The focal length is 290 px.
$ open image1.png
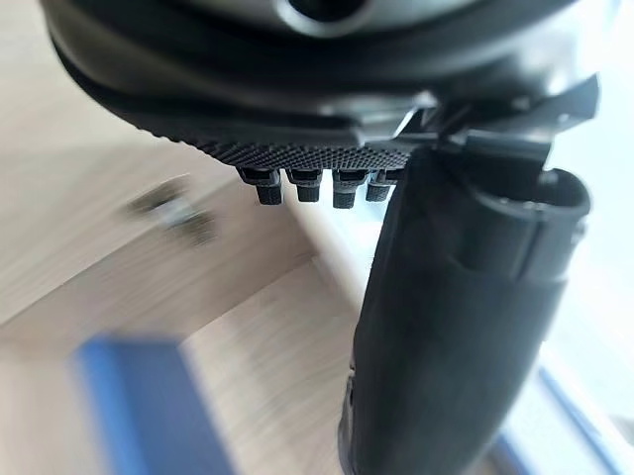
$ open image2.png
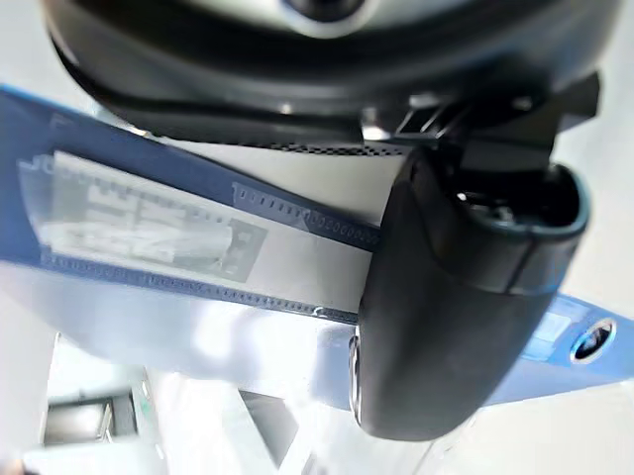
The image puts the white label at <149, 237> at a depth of 63 mm.
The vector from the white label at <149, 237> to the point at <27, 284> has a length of 29 mm.
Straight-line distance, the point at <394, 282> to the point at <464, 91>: 34 mm.
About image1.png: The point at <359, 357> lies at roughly 67 mm from the camera.
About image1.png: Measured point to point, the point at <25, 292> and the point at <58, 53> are 303 mm apart.
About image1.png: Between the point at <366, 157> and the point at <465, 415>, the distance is 56 mm.
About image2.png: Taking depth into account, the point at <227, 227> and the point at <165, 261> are 16 mm apart.
